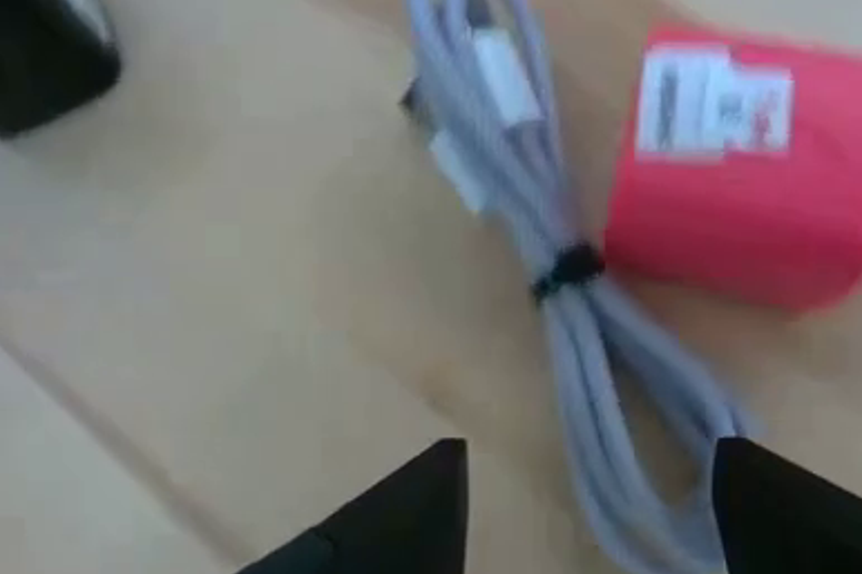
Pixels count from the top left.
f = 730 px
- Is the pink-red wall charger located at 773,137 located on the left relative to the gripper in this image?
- no
